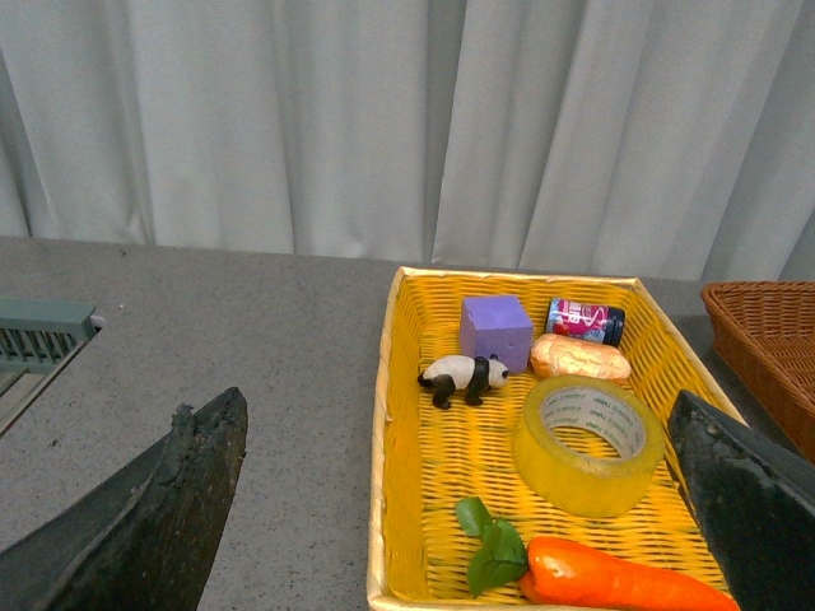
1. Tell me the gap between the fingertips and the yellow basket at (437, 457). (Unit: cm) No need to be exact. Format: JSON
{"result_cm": 35}
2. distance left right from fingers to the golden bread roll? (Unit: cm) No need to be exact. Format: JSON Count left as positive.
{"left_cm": -13}
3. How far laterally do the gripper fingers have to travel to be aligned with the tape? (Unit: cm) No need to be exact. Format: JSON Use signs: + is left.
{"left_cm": -13}
